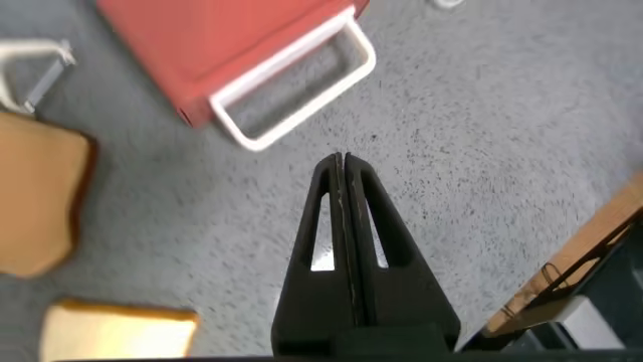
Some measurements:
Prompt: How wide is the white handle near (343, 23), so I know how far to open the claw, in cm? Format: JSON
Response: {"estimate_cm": 5.6}

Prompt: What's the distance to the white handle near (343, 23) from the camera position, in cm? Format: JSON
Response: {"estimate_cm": 28.6}

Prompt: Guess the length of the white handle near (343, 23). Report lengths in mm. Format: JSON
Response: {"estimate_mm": 149}

